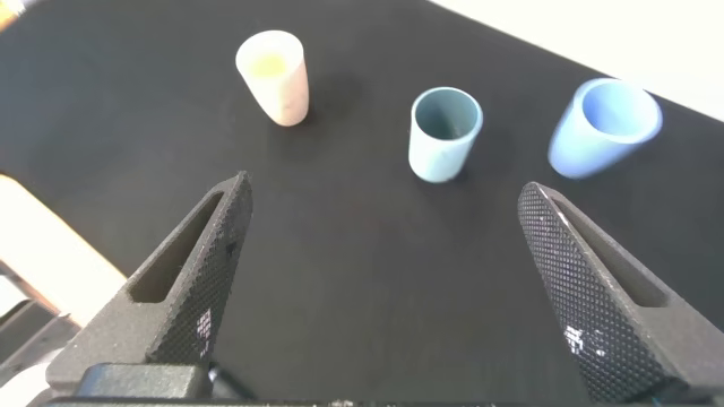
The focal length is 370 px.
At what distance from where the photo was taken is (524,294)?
0.399 m

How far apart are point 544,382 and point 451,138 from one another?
28.3cm

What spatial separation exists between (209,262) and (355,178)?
15.03 inches

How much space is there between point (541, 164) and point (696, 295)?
21.0 centimetres

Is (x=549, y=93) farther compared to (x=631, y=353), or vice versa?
(x=549, y=93)

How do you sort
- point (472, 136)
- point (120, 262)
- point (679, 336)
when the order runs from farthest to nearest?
point (120, 262), point (472, 136), point (679, 336)

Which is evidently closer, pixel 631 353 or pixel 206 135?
pixel 631 353

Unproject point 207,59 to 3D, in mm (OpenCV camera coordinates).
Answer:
(-237, -231, 569)

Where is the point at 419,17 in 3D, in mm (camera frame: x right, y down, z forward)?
(94, -300, 576)

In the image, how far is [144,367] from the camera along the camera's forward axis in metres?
0.064

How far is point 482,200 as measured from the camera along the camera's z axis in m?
0.447

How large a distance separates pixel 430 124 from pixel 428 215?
10.8cm

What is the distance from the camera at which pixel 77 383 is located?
64mm

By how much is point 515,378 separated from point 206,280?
373 millimetres

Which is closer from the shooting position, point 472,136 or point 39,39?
point 472,136

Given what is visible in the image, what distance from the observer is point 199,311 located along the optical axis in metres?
0.086

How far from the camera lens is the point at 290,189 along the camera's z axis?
18.43 inches

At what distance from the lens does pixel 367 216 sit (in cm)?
44.8

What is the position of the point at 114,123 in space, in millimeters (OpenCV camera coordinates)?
(-357, -122, 531)

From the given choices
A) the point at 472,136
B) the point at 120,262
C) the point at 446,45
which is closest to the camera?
the point at 472,136

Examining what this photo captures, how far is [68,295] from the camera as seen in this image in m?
0.417

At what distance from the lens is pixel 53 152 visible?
51.7 centimetres

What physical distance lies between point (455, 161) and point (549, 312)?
19.1 cm
